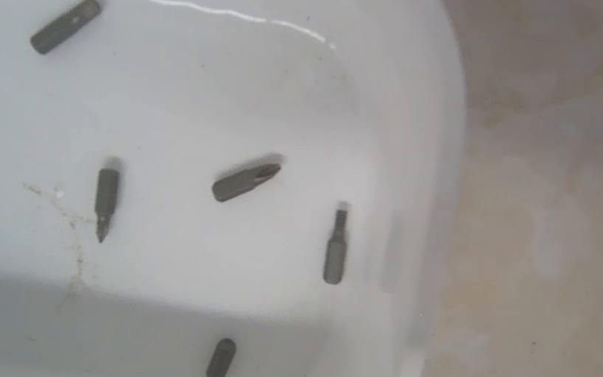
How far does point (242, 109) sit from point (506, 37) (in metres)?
0.10

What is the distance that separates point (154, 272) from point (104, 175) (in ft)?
0.12

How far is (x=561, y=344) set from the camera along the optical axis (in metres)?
0.19

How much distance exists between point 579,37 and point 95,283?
0.638 feet

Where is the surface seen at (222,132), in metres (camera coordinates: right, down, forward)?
(-0.028, -0.018, 0.179)

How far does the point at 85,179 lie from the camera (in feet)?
0.60

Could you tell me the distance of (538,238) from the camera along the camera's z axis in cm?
18.1

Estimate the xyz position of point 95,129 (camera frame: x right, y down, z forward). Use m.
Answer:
(-0.073, -0.019, 0.181)

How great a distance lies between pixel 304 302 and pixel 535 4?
130 millimetres

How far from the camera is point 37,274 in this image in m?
0.19

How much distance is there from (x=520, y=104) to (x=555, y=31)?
26 millimetres

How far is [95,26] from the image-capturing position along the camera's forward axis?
0.18m

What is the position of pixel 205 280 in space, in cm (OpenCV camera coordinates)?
(-3.6, 3.2, 18.6)

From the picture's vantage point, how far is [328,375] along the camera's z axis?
0.19m

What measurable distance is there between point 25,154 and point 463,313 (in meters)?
0.17

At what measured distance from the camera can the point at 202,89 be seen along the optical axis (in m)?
0.18

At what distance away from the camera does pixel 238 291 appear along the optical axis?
18.6 cm

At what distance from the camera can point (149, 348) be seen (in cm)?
19.0
